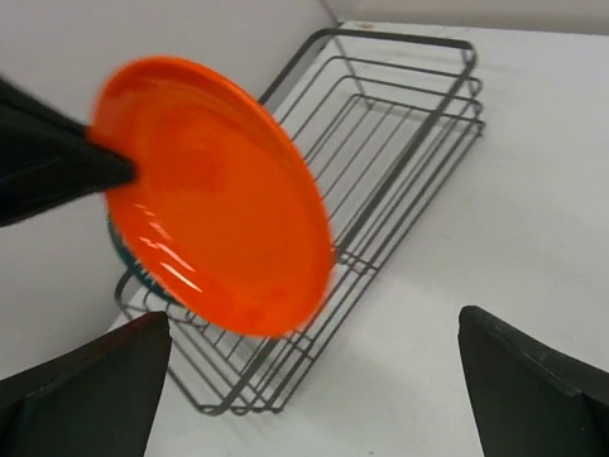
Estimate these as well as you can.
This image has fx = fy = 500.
does the orange plate located at (215, 201) exceed 600 millimeters in distance from the camera
No.
How far apart, point to point, are the spot at pixel (593, 332) and the spot at pixel (87, 159) in mm? Use a full sentence.
distance from the spot at pixel (593, 332) to the spot at pixel (87, 159) is roughly 369 millimeters
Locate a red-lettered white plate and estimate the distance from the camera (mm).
I'd need a view that shows the red-lettered white plate, and this one doesn't.
Based on this photo, what's the distance between the rack located at (392, 125) and the spot at pixel (572, 97) in mm? Use a full sentence.
In the real scene, the rack located at (392, 125) and the spot at pixel (572, 97) are separated by 207 millimeters, point to point.
Need depth of the spot at pixel (375, 20) from the camera. In mm, please. Use a full sentence.
The distance from the camera to the spot at pixel (375, 20) is 775 millimeters.
